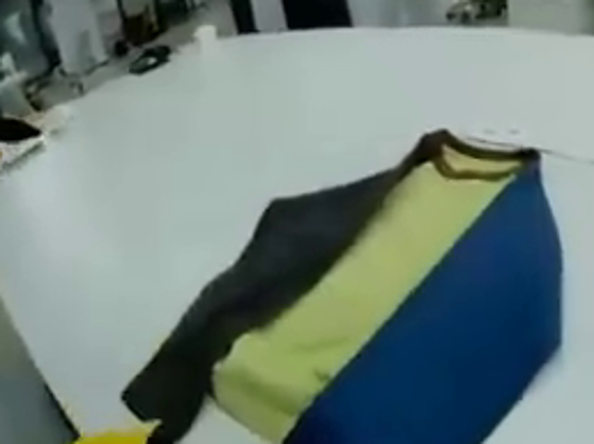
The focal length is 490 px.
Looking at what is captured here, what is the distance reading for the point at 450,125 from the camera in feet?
2.186

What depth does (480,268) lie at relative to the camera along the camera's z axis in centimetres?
37.8

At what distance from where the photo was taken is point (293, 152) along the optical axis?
2.386 feet

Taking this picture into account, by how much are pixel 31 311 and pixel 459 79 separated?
31.16 inches

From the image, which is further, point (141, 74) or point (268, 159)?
point (141, 74)

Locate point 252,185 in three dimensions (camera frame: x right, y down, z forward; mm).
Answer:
(-63, -50, 674)

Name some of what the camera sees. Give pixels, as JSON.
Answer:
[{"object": "garment", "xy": [381, 309]}]

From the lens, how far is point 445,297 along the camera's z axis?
354 millimetres

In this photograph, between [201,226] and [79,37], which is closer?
[201,226]

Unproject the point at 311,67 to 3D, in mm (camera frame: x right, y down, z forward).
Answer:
(24, -363, 1123)

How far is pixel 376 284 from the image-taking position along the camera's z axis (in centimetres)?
42.6

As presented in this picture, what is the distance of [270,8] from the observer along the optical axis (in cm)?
341.2

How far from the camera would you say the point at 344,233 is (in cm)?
48.8

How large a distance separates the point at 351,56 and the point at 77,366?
0.934 meters

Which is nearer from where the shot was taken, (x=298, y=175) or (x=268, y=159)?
(x=298, y=175)

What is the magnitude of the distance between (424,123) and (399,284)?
1.174 ft

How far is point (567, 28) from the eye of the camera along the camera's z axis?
2.038 meters

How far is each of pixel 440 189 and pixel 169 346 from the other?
33.1 centimetres
